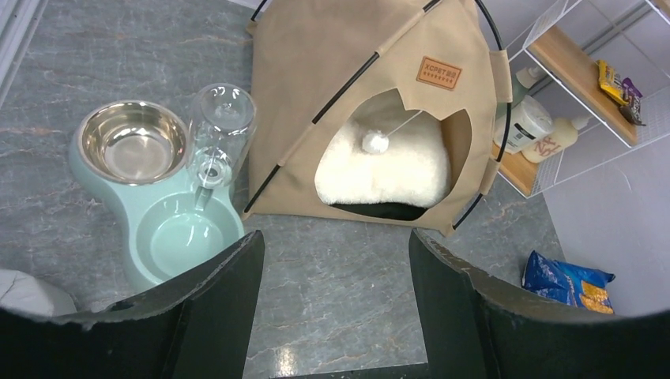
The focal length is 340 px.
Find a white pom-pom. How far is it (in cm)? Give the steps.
Position in the image: (375, 141)
Edges: (363, 142), (388, 142)
Span in pixels = 388 - 363 = 25 px
True span: about 4.0 cm
Depth = focal length * true span / span in pixels = 340 * 4.0 / 25 = 54.4 cm
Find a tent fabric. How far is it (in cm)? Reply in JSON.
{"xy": [343, 50], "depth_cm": 43.7}
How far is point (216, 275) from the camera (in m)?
0.091
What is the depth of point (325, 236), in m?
0.576
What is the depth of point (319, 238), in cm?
57.0
